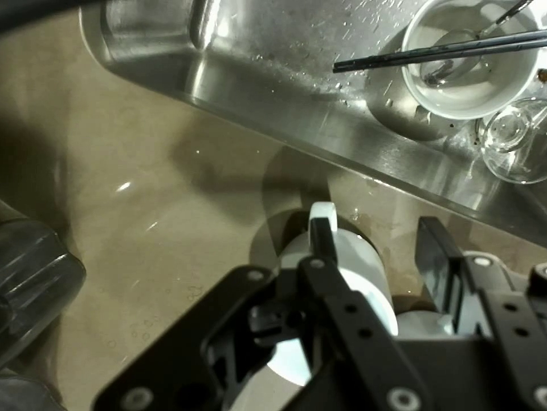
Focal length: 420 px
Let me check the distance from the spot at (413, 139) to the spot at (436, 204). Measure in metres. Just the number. 0.178
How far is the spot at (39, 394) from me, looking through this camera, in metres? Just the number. 0.422
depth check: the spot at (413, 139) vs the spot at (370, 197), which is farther spot at (413, 139)
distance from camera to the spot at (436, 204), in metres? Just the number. 0.276
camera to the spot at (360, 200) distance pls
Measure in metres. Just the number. 0.285
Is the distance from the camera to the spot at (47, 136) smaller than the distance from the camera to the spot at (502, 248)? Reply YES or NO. NO
